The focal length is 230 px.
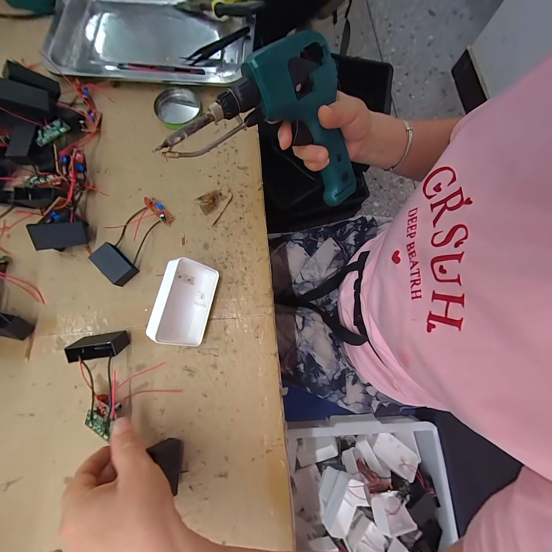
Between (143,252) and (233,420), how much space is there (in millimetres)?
232

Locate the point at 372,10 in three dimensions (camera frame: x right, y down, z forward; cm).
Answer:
(62.8, -173.1, 151.2)

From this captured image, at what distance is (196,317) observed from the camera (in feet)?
0.89

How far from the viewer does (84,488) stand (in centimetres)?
18.5

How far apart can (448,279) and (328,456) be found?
49.5 centimetres

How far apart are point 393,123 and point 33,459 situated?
22.17 inches

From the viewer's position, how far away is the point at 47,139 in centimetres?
30.4

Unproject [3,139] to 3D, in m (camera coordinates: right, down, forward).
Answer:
(-0.348, -0.174, 0.297)

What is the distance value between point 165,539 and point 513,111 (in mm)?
422

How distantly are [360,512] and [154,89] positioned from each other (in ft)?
2.68

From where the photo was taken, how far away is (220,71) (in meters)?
0.38

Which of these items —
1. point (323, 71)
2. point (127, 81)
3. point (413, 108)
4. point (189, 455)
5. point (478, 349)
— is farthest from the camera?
point (413, 108)

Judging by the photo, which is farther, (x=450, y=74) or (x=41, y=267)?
(x=450, y=74)

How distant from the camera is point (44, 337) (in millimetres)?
273

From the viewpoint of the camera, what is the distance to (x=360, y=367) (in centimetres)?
40.1

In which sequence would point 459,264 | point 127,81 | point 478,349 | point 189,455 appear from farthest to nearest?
point 127,81 > point 189,455 > point 459,264 > point 478,349

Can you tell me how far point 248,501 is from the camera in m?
0.24

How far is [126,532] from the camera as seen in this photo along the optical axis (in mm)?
158

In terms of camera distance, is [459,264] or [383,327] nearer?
[459,264]

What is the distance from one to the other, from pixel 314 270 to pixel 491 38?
154.8 cm

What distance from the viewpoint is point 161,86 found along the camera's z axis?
0.35m

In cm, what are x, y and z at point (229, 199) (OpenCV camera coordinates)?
(-6.4, -10.5, 31.9)

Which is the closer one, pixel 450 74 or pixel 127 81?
pixel 127 81
